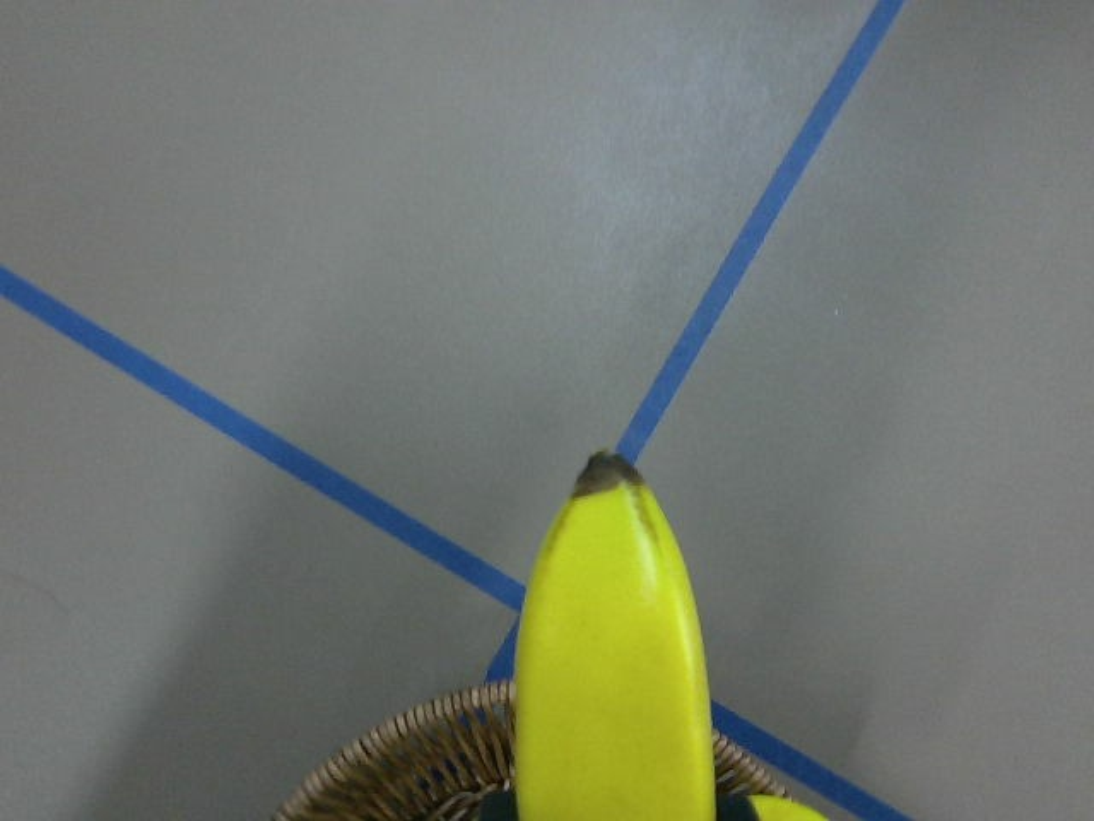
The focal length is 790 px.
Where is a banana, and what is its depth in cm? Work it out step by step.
Location: (612, 696)
Opposite edges: (518, 636), (699, 636)
Span in the image = 699 - 518 = 181 px
Real span ≈ 3.2 cm
Distance from the camera = focal length · real span / span in the image = 790 · 3.2 / 181 = 14.0 cm
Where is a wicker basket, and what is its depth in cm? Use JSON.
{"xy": [431, 761], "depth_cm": 28.2}
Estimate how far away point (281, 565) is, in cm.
31.1
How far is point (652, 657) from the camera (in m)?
0.13
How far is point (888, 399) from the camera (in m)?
0.34
